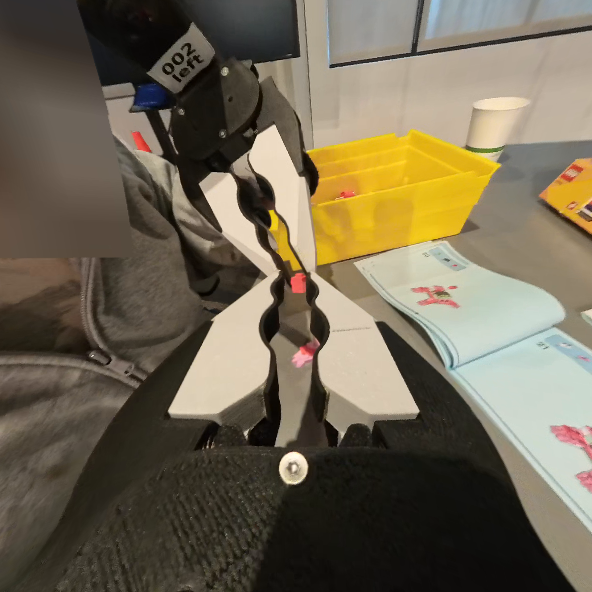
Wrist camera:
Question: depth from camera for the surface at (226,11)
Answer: 1087 mm

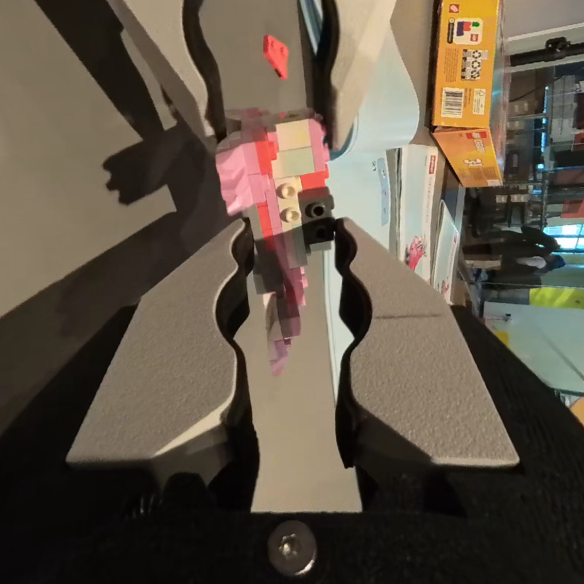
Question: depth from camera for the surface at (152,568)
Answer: 51 mm

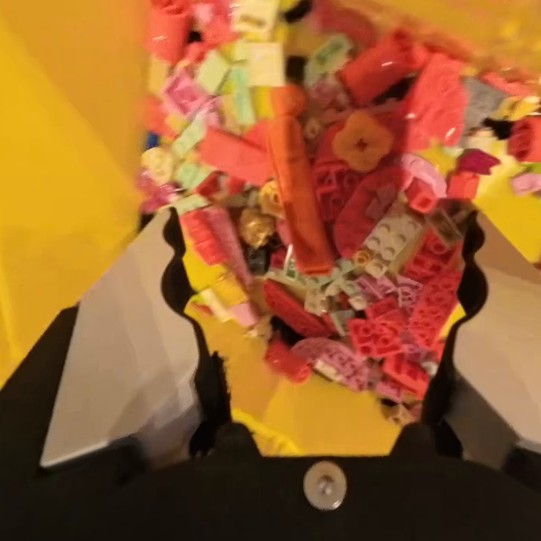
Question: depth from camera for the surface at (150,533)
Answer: 52 mm

